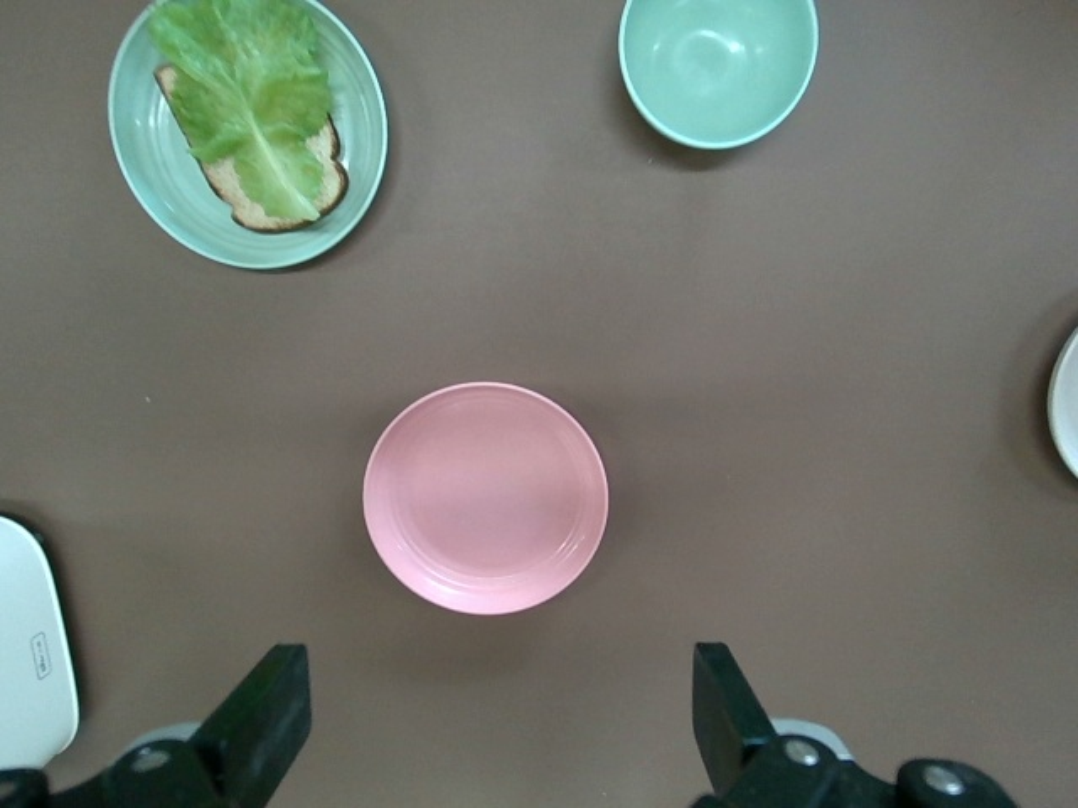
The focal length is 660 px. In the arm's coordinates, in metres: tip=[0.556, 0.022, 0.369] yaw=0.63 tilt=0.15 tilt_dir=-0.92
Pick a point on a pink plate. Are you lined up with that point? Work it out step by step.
Pink plate: at (484, 487)
Going straight down, the gripper lands at: (529, 379)
Offset right in the picture ≈ -0.041 m
Offset up in the picture ≈ -0.090 m
Picture right, in the arm's axes = (cos(yaw), sin(yaw)) = (cos(0.63), sin(0.63)) = (0.808, 0.589)
Picture up, in the arm's axes = (-sin(yaw), cos(yaw)) = (-0.589, 0.808)
Move = offset right × picture right + offset up × picture up = -0.041 × (0.808, 0.589) + (-0.090) × (-0.589, 0.808) = (0.020, -0.097) m
Goal = tip + move = (0.556, 0.022) + (0.020, -0.097) = (0.576, -0.075) m
Length of the move = √(0.020² + (-0.097)²) = 0.099 m
Lined up (within 0.02 m)? 0.099 ≥ 0.02, so no
